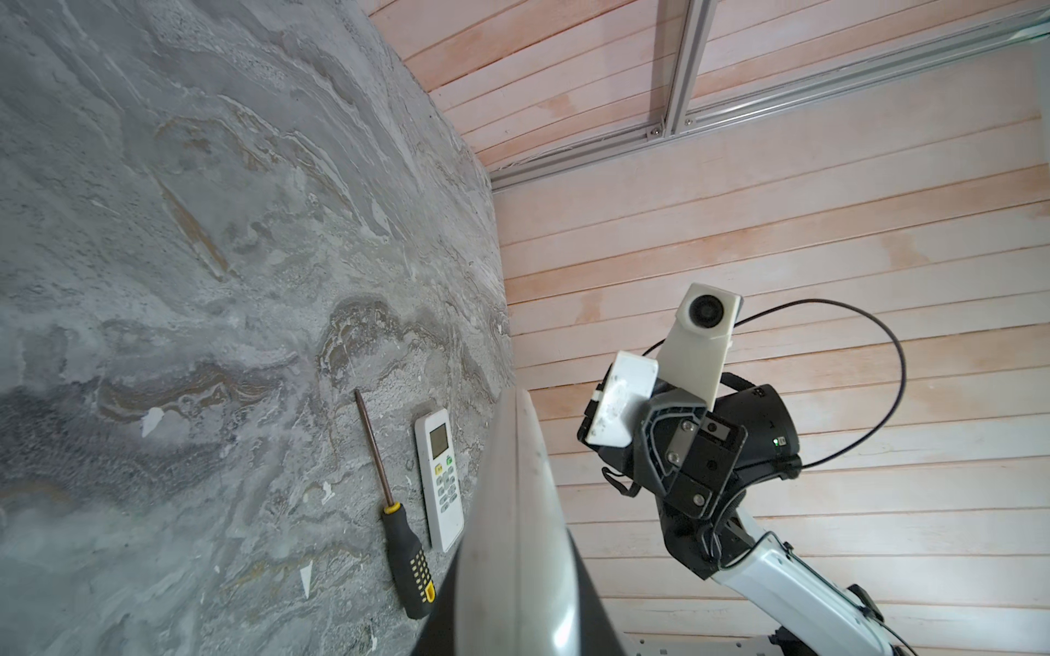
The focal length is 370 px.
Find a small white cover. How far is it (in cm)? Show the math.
Location: (622, 397)
Edges: (600, 445), (639, 355)
Apparent size = √((639 - 600)² + (445 - 355)²) = 98 px
True size ≈ 5.5 cm
Distance from the camera = focal length · true size / apparent size = 370 · 5.5 / 98 = 20.8 cm
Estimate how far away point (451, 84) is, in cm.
55.4
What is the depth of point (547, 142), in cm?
75.5
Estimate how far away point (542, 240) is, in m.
0.816
